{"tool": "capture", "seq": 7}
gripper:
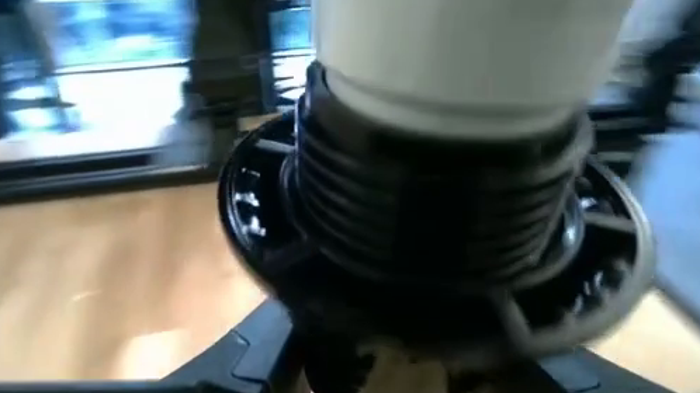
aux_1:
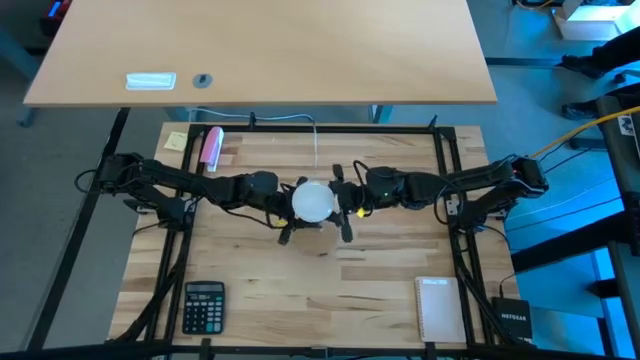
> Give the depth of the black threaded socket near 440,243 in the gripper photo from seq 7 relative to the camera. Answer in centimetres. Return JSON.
{"value_cm": 6.1}
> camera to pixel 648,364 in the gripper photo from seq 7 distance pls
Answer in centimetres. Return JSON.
{"value_cm": 34.2}
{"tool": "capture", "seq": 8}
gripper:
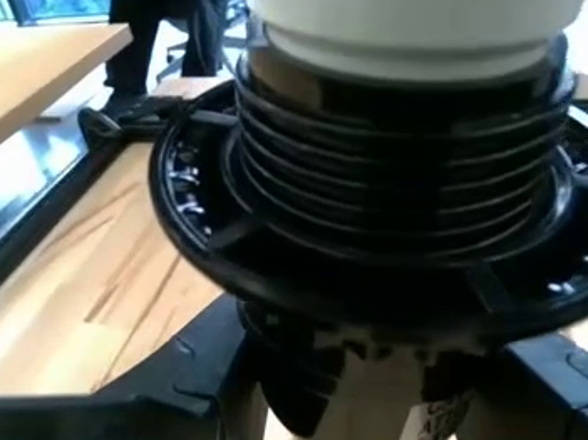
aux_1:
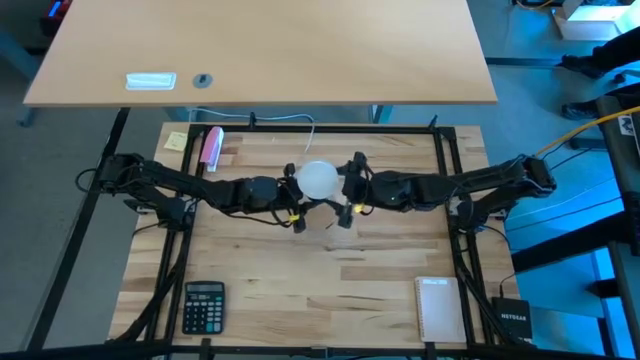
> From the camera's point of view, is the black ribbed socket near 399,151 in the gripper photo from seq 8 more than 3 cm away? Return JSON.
{"value": true}
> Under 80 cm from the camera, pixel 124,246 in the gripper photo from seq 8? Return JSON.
{"value": true}
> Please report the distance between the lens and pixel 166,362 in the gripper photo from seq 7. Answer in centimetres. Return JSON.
{"value_cm": 32.9}
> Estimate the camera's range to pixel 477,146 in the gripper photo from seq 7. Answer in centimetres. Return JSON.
{"value_cm": 5.6}
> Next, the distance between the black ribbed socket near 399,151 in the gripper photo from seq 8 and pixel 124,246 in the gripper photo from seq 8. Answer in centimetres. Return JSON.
{"value_cm": 45.7}
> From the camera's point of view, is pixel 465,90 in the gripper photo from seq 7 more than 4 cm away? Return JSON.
{"value": true}
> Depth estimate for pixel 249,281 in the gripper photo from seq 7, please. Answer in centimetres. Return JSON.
{"value_cm": 40.4}
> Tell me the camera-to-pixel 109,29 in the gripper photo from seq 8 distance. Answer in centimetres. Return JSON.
{"value_cm": 81.5}
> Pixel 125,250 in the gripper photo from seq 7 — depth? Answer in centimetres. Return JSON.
{"value_cm": 43.4}
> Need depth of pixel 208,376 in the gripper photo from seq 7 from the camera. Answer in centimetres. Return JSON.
{"value_cm": 5.9}
